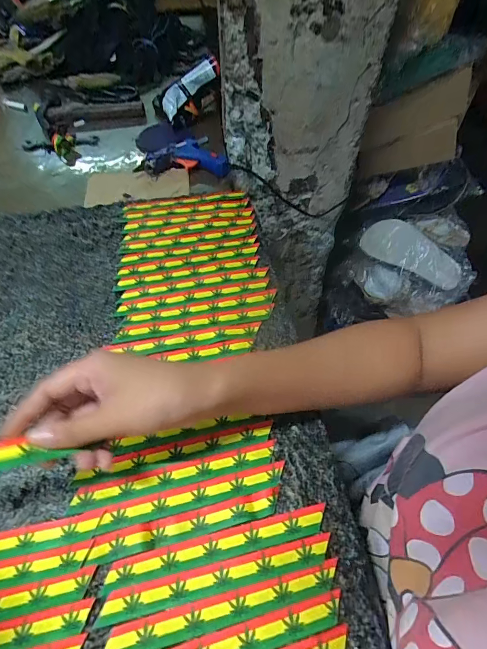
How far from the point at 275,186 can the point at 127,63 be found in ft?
1.728

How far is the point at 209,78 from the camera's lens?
644mm

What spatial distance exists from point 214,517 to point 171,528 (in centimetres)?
3.5

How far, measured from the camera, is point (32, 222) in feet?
1.710

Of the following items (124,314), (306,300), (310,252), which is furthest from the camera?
(306,300)

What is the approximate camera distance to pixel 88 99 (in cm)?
76.0

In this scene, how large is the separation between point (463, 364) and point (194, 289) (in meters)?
0.286

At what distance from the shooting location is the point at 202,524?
292 millimetres

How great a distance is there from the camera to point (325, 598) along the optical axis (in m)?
0.263

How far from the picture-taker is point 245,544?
28.3 centimetres

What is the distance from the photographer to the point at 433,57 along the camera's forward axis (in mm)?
622

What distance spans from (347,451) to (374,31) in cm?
52.0

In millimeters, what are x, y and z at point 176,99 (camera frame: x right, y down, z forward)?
(-115, -385, 651)

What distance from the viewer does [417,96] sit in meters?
0.658

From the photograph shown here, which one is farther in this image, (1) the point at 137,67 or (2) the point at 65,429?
(1) the point at 137,67

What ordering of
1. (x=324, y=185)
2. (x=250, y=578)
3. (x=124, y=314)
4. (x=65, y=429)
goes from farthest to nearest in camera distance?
(x=324, y=185), (x=124, y=314), (x=250, y=578), (x=65, y=429)

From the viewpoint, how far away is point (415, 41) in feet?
1.800

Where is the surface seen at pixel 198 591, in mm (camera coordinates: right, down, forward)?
(-33, 197, 265)

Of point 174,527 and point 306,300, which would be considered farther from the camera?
point 306,300

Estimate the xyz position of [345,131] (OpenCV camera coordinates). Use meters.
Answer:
(0.156, -0.292, 0.572)

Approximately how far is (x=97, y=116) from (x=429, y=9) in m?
0.585

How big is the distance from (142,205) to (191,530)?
42.2cm

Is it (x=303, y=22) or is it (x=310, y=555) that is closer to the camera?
(x=310, y=555)
